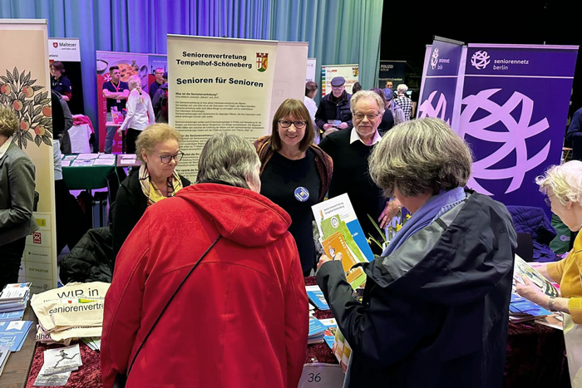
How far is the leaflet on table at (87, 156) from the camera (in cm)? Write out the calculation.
Edge pixels: (76, 156), (98, 156)
Actual size ≈ 21.9 cm
Apparent size = 98 − 76 = 22 px
Focal length ≈ 470 px
Distance from the camera = focal length × actual size ÷ apparent size = 470 × 21.9 ÷ 22 = 467.9 cm
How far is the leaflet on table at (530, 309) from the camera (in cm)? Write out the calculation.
Edge pixels: (512, 293), (551, 314)
Actual size ≈ 19.6 cm
Apparent size = √((551 − 512)² + (314 − 293)²) = 44 px
Distance from the camera = focal length × actual size ÷ apparent size = 470 × 19.6 ÷ 44 = 209.4 cm
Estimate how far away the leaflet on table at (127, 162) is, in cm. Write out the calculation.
Edge pixels: (116, 162), (135, 163)
Actual size ≈ 17.6 cm
Apparent size = √((135 − 116)² + (163 − 162)²) = 19 px
Distance from the camera = focal length × actual size ÷ apparent size = 470 × 17.6 ÷ 19 = 435.4 cm
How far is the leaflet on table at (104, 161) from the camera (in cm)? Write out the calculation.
Edge pixels: (93, 162), (115, 160)
Actual size ≈ 21.1 cm
Apparent size = √((115 − 93)² + (162 − 160)²) = 22 px
Distance from the camera = focal length × actual size ÷ apparent size = 470 × 21.1 ÷ 22 = 450.8 cm
